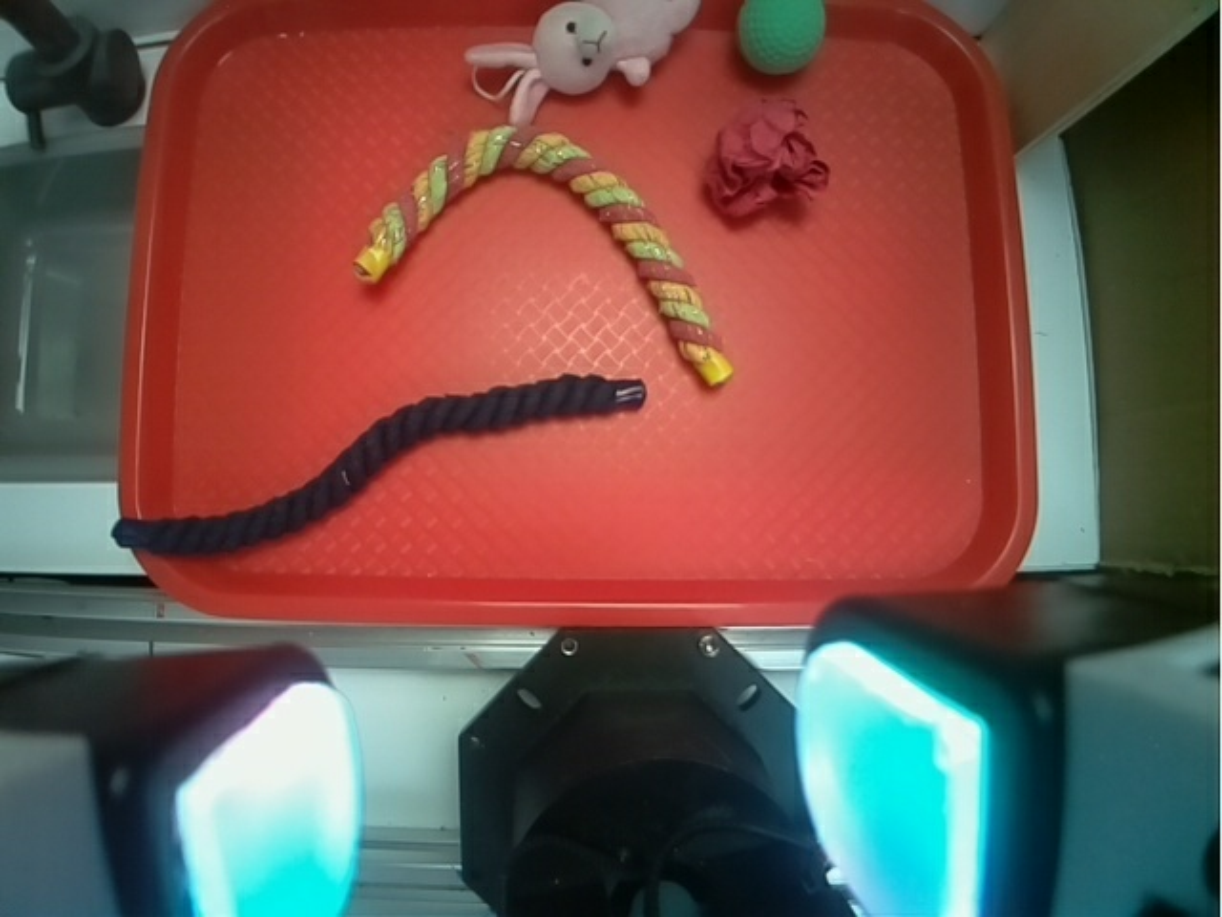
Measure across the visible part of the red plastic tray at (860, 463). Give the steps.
Actual size: about 41.0 cm
Edge pixels: (130, 313), (1026, 313)
Size in the image = 1026 - 130 = 896 px
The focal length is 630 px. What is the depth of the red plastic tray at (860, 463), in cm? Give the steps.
Distance = focal length * actual size / size in the image = 630 * 41.0 / 896 = 28.8 cm
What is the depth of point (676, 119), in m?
0.30
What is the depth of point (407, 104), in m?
0.29
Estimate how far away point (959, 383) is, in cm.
29.0
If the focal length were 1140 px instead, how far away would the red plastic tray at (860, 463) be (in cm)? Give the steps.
Distance = focal length * actual size / size in the image = 1140 * 41.0 / 896 = 52.2 cm
